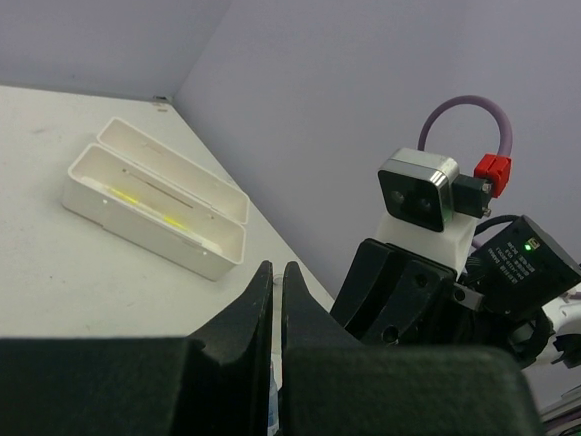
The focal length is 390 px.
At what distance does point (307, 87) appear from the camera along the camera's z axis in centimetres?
82.3

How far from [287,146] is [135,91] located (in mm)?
370

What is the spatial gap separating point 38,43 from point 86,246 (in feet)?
1.273

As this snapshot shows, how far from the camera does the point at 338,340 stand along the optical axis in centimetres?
7.8

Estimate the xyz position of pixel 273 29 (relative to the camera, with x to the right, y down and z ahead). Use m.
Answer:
(-0.036, -0.405, 0.845)

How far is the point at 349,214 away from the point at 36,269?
1.824 ft

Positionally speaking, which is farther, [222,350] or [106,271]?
[106,271]

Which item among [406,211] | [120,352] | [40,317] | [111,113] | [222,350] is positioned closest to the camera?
[120,352]

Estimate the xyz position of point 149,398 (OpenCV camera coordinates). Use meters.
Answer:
(-0.011, 0.014, 0.031)

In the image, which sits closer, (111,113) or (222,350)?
(222,350)

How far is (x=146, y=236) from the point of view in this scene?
56.4 cm

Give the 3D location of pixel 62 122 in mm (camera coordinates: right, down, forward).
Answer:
(-379, -158, 653)

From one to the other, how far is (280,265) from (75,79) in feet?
1.760

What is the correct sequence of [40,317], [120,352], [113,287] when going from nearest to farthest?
[120,352], [40,317], [113,287]

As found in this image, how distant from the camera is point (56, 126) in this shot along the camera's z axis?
63.9 cm

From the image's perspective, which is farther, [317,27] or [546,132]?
[317,27]

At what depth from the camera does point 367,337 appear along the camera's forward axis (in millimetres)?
205

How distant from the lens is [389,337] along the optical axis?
205 mm

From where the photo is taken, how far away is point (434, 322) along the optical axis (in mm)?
212

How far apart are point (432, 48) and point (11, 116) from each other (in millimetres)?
700

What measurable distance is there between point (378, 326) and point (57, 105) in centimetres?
69.6

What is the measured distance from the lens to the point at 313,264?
869 mm

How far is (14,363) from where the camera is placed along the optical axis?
33 millimetres
